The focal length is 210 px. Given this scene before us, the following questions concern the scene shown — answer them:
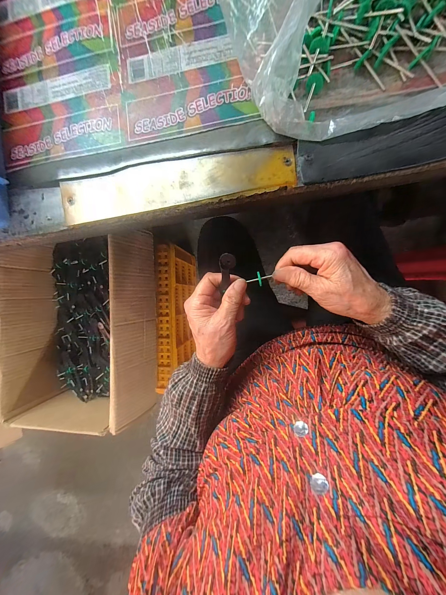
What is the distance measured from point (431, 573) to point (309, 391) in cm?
12.5

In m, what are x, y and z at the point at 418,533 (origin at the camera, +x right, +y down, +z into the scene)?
(0.116, 0.140, 0.126)

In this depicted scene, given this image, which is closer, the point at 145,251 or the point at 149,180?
the point at 149,180

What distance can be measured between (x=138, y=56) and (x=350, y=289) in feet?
1.201

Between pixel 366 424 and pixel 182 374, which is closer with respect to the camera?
pixel 366 424

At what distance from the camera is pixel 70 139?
10.61 inches

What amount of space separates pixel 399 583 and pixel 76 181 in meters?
0.435

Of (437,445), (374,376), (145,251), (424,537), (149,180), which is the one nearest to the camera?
(424,537)

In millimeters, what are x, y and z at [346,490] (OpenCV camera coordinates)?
(90, 140, 153)

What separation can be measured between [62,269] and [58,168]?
14.43 inches

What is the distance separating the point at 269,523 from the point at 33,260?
67.5 cm

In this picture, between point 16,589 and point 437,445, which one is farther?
point 16,589

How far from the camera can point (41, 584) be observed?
1.148m

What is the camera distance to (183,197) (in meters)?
0.247

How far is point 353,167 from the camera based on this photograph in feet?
0.722

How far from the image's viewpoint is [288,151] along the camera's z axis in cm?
23.4

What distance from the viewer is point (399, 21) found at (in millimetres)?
205

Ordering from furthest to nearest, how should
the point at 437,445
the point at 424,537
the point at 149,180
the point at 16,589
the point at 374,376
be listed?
the point at 16,589 > the point at 149,180 > the point at 374,376 > the point at 437,445 > the point at 424,537

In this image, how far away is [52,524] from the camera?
1.157 m

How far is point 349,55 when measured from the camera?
0.734 feet

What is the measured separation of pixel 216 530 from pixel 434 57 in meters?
0.489

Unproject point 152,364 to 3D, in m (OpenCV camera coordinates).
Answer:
(-0.172, 0.164, 0.520)

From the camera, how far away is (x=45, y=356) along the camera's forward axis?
560mm
